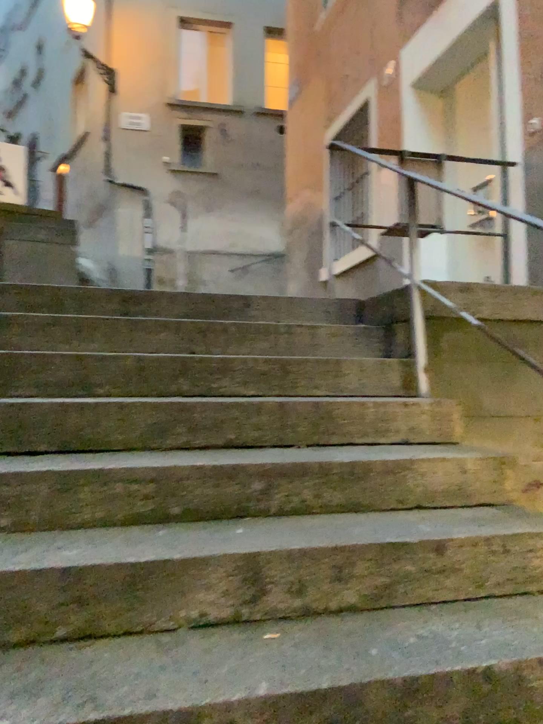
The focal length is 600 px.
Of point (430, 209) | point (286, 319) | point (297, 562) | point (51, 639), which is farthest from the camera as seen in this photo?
point (430, 209)

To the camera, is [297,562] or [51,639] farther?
[297,562]

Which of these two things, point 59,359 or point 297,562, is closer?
point 297,562

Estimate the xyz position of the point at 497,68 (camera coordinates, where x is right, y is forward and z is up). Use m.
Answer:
(1.41, 3.71, 1.78)

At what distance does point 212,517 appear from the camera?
66.4 inches

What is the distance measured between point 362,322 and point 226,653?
6.29ft

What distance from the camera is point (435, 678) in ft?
3.94

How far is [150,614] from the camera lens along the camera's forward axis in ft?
4.40

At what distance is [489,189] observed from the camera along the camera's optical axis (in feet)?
12.2

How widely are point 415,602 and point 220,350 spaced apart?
141 centimetres

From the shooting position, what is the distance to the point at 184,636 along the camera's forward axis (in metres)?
1.32

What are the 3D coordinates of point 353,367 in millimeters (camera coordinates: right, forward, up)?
(368, 2641, -60)

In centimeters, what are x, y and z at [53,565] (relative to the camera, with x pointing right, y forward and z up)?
(-47, 129, -46)

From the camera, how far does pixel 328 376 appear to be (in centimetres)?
254

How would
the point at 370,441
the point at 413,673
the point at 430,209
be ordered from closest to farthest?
the point at 413,673 → the point at 370,441 → the point at 430,209

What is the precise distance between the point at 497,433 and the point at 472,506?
32.8 inches

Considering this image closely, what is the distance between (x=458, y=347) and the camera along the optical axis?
2.66 meters

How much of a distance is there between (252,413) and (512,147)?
2577 millimetres

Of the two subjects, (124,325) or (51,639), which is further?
(124,325)

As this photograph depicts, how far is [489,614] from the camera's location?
1464 mm

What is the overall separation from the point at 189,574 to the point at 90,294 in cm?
192

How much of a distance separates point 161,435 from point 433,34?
3840 mm

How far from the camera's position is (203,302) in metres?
2.98
